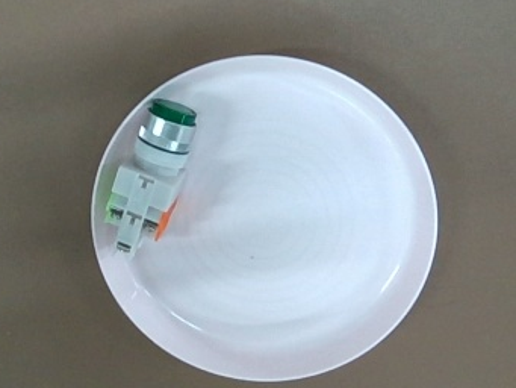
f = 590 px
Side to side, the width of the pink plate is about 18cm.
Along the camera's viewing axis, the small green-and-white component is 29cm out.
